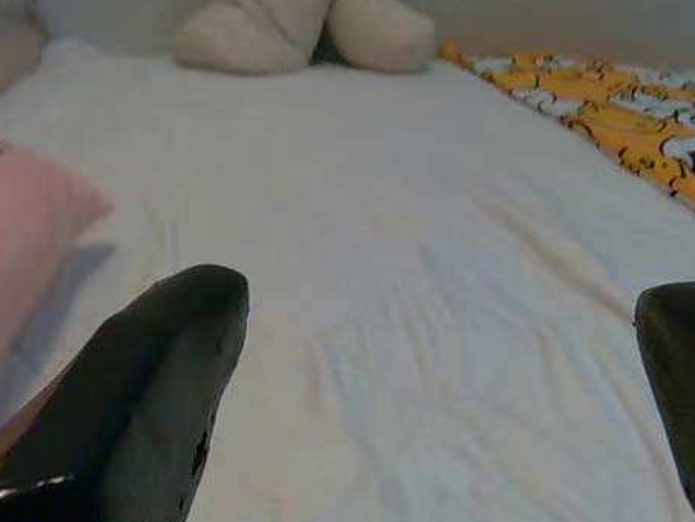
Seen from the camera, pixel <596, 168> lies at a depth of 745 mm.
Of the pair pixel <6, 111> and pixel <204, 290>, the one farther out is pixel <6, 111>.
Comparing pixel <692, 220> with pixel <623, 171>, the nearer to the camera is pixel <692, 220>.
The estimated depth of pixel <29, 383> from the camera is 357 mm.
